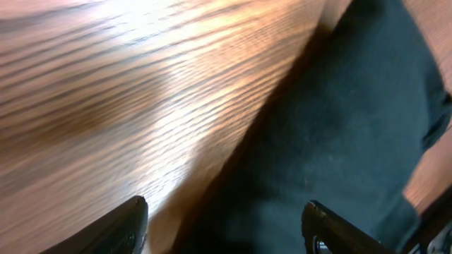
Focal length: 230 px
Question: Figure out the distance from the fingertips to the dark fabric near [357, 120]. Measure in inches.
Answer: 3.8 inches

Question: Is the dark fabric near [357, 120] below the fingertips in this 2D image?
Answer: no

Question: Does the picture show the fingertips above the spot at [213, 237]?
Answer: yes

